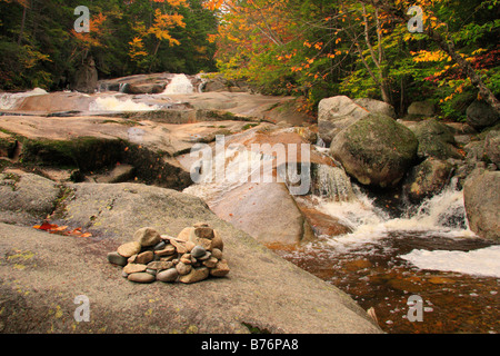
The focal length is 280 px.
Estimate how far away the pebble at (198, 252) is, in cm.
225.7
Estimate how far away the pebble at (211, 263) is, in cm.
233.6
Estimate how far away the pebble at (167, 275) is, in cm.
210.9
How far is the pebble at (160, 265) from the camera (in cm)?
216.8
